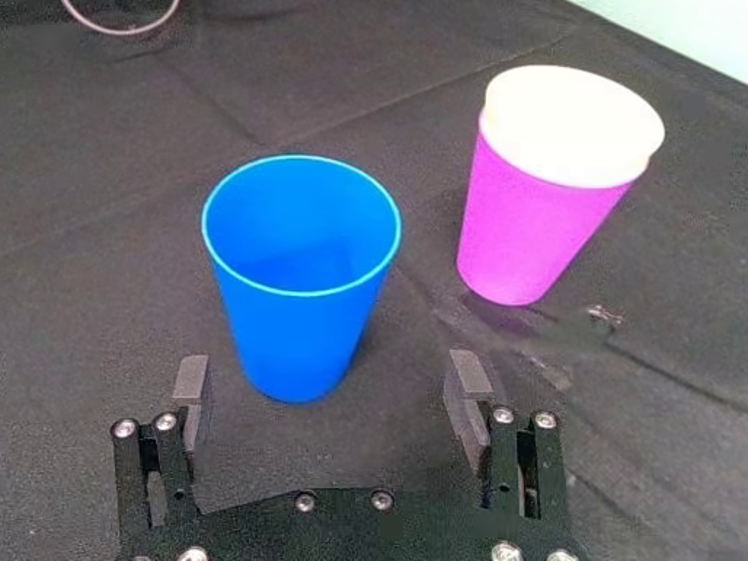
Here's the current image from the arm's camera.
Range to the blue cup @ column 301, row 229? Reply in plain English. The camera sees the blue cup @ column 301, row 229 at a depth of 23.0 cm.
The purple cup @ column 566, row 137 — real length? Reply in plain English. The estimated length of the purple cup @ column 566, row 137 is 10.2 cm.
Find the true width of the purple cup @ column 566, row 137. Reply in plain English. The span of the purple cup @ column 566, row 137 from edge to edge is 5.8 cm.
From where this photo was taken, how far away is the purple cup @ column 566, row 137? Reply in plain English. The distance between the lens and the purple cup @ column 566, row 137 is 20.8 cm.
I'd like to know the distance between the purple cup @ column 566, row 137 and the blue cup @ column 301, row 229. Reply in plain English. The purple cup @ column 566, row 137 and the blue cup @ column 301, row 229 sit about 10.4 cm from each other.
